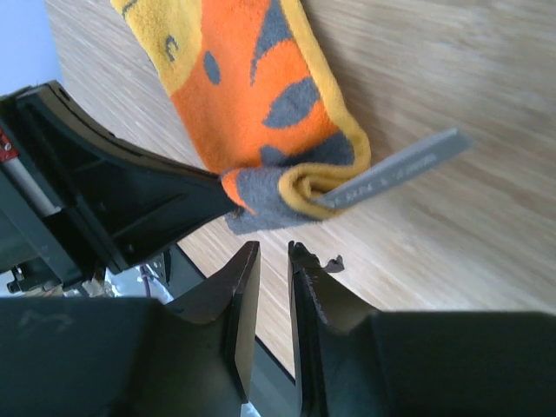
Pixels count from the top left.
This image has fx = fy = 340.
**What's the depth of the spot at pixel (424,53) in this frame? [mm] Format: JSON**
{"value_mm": 124}

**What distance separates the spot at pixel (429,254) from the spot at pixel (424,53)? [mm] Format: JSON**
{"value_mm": 83}

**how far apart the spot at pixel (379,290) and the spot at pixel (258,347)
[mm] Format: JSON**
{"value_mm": 177}

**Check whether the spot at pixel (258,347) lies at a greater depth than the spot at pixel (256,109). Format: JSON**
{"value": true}

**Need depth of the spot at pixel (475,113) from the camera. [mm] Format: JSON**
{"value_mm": 118}

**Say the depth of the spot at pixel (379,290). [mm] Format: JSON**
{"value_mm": 181}

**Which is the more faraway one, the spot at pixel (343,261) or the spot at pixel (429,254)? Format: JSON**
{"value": "spot at pixel (343,261)"}

